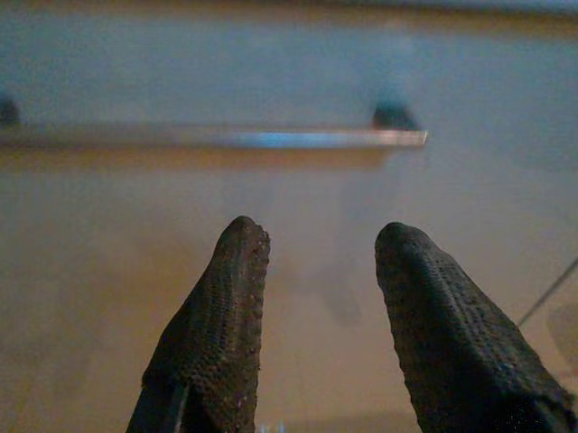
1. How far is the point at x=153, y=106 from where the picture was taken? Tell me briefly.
159 mm.
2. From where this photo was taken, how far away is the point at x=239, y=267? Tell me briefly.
Looks like 75 mm.
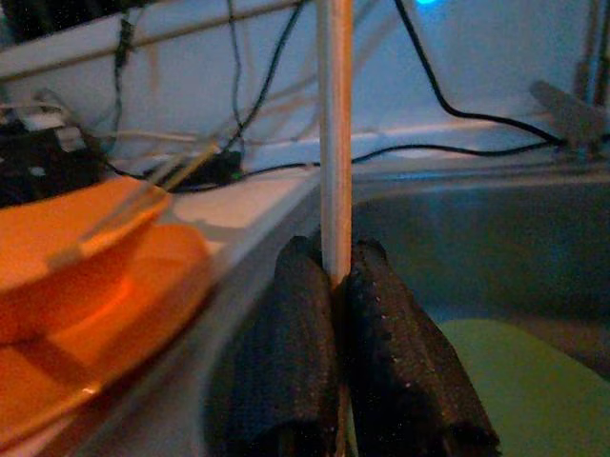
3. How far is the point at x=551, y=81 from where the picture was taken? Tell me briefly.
380 mm.
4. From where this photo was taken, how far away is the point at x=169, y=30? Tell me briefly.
Looks like 495 mm.
